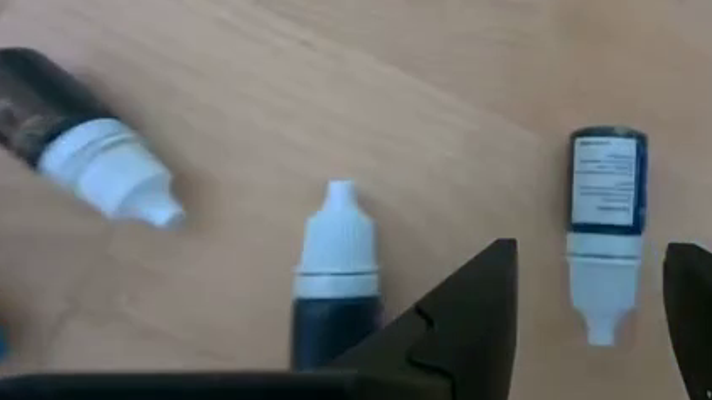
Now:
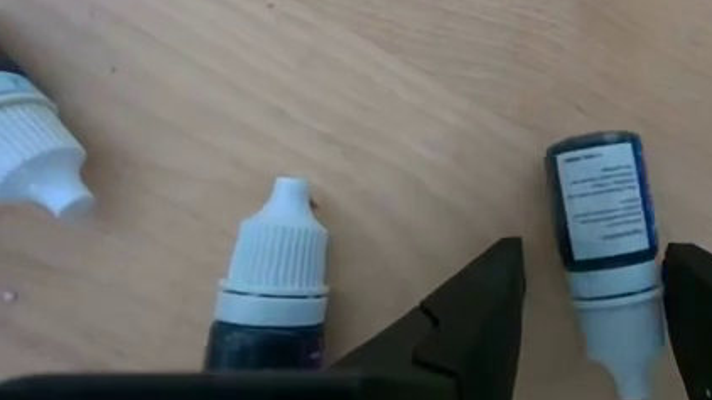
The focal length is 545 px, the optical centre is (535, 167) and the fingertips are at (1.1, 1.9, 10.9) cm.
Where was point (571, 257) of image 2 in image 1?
[570, 219]
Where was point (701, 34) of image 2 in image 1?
[662, 29]
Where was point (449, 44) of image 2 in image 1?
[457, 61]
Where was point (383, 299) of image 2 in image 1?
[422, 273]
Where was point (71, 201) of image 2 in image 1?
[169, 217]
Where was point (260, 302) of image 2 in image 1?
[330, 280]
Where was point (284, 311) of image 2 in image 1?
[349, 285]
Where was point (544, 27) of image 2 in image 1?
[534, 38]
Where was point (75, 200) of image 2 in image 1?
[171, 216]
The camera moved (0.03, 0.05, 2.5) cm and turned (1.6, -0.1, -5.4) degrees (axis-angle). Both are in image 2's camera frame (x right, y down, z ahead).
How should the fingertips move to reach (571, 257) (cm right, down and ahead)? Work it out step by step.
Same point in image 1: (570, 219)
Lens distortion: small, but the parallax is too slight for a reliable depth
Estimated depth ≈ 9.6 cm
Right of the camera = (x − centre x) × depth ÷ focal length = (571 − 535) × 9.6 ÷ 545 = 0.6 cm
Down from the camera = (y − centre y) × depth ÷ focal length = (257 − 167) × 9.6 ÷ 545 = 1.6 cm
Offset = (right, down, depth) − fingertips = (0.6, 1.6, 9.6) − (1.1, 1.9, 10.9) = (-0.5, -0.3, -1.3) cm
Between the fingers? yes
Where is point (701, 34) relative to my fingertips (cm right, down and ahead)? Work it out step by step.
Same point in image 1: (662, 29)
Lens distortion: small
Without the rotation = (662, 29) rotated by (-1.6, 0.1, 5.4) degrees = (674, 58)
Shift in x = 674 − 701 = -27 px
Pixels from centre = 674 − 535 = 139 px
Depth = (focal length × move right − pixels from centre × move ahead) ÷ shift = (545 × 0.03 − 139 × 2.5) ÷ (-27) = (16.35 − 347.5) ÷ (-27) = -331.15 ÷ (-27) = 12.3 cm
Right of the camera = (x − centre x) × depth ÷ focal length = (701 − 535) × 12.3 ÷ 545 = 3.7 cm
Down from the camera = (y − centre y) × depth ÷ focal length = (34 − 167) × 12.3 ÷ 545 = -3.0 cm
Offset = (right, down, depth) − fingertips = (3.7, -3.0, 12.3) − (1.1, 1.9, 10.9) = (2.6, -4.9, 1.4) cm
Between the fingers? no
